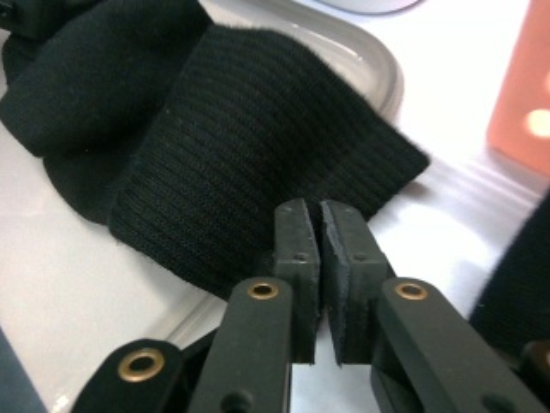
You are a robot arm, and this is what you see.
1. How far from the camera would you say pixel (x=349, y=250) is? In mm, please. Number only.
74
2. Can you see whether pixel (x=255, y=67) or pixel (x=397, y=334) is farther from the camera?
pixel (x=255, y=67)
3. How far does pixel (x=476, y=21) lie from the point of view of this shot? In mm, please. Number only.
146
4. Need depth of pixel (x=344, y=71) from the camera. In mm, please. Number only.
147
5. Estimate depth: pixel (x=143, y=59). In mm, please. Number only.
140
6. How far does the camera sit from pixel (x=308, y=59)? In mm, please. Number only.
100
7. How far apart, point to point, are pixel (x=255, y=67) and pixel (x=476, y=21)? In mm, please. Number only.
98
